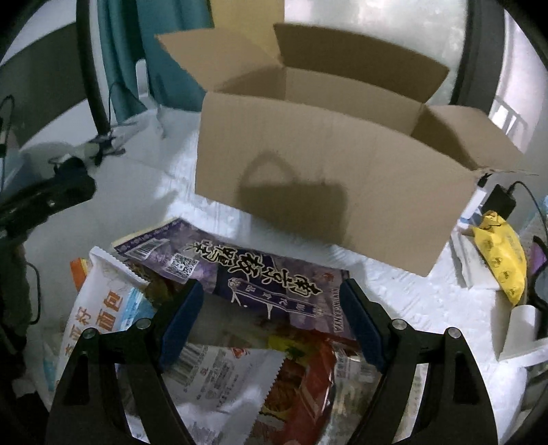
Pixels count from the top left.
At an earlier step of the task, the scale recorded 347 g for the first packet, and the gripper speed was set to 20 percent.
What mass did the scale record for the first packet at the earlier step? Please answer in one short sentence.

The scale recorded a mass of 347 g for the first packet.

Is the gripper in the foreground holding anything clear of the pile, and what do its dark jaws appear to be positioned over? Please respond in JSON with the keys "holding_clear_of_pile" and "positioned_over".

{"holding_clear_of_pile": false, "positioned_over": "a pile of packaged items"}

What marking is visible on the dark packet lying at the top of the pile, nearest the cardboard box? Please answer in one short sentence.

It bears pale, ornate line-work and a printed barcode.

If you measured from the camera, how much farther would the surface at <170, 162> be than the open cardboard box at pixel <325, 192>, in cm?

13 cm.

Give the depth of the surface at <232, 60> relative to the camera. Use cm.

23 cm.

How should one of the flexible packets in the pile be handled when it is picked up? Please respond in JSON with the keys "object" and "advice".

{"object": "flexible packet", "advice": "Grip it gently but securely, and lift it slowly so that the wrapping does not tear and neighbouring items are not dragged along."}

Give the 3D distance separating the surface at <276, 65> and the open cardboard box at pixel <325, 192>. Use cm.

28 cm.

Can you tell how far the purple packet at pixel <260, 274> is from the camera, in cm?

16 cm.

